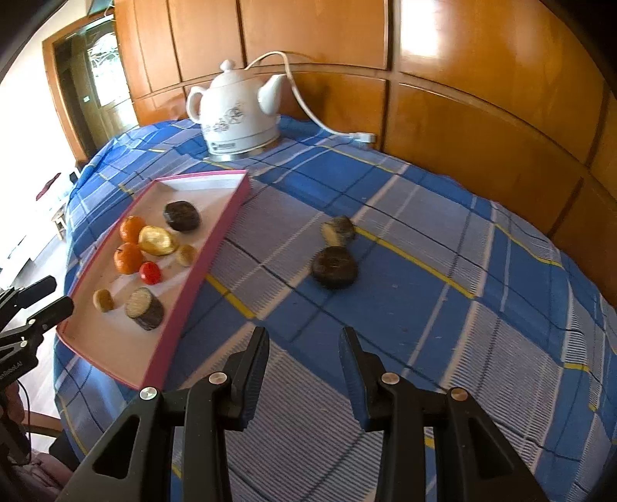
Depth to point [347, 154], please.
387 millimeters

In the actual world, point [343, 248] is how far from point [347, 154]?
248 millimeters

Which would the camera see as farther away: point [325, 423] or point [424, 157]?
point [424, 157]

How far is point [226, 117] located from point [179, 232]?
222 millimeters

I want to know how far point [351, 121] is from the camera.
408 millimeters

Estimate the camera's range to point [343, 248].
229 millimeters

